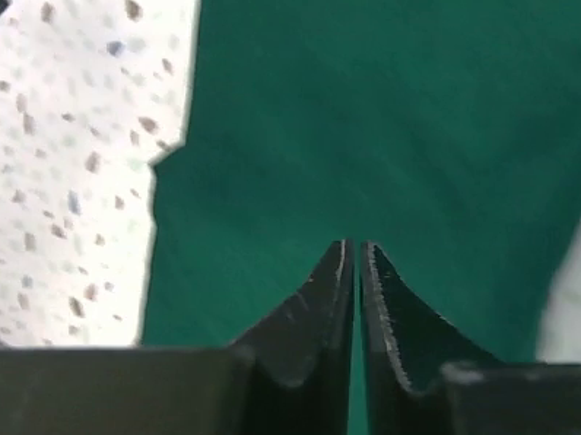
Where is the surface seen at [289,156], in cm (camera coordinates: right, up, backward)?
(0.0, 3.4, -32.3)

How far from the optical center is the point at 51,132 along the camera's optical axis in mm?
552

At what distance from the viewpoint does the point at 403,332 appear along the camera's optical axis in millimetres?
86

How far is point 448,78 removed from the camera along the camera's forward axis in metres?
0.26

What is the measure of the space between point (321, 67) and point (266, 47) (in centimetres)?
4.9

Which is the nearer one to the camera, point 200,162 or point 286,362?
point 286,362

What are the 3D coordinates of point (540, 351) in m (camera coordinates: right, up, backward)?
(0.121, -0.065, -0.268)

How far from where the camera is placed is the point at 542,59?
238 mm

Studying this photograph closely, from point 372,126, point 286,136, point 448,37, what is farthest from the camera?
point 286,136

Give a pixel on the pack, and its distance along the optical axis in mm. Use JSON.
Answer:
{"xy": [424, 44], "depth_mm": 276}

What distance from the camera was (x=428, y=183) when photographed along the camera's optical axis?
0.27 meters

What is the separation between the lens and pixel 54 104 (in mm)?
543

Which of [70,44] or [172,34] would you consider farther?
[70,44]

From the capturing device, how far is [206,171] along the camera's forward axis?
0.36 meters

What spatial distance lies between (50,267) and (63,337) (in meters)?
0.07

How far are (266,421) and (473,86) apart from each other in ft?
0.79

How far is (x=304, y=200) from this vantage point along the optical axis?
309mm

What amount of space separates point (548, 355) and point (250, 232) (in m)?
0.17
